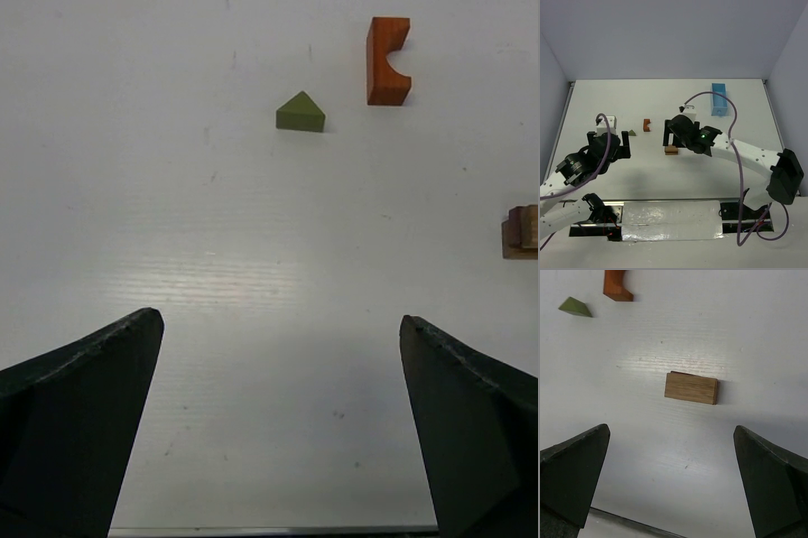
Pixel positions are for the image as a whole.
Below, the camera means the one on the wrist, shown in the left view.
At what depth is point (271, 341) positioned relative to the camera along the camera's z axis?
0.344m

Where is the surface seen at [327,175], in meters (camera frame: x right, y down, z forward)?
(0.048, -0.076, 0.357)

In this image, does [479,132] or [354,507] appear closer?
[354,507]

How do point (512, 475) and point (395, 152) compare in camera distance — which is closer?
point (512, 475)

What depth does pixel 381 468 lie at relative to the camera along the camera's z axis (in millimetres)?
330

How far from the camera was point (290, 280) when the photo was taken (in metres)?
0.349

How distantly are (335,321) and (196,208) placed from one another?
0.142m

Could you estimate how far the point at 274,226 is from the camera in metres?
0.354

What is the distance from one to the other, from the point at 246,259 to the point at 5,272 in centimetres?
19.1

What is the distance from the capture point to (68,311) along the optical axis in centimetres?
35.3

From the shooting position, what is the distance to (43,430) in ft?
0.280

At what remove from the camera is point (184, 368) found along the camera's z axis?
1.130ft

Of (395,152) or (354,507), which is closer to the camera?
(354,507)

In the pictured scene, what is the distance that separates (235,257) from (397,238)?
0.131 m

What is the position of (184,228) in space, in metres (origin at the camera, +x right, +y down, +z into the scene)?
(-0.067, -0.032, 0.357)

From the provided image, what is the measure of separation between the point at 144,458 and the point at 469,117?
0.379 m

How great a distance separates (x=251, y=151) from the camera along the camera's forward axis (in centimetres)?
36.2
